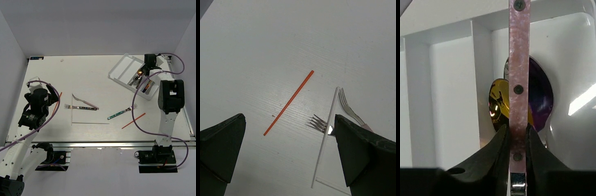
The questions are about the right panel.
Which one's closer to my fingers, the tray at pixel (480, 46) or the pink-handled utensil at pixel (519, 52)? The pink-handled utensil.
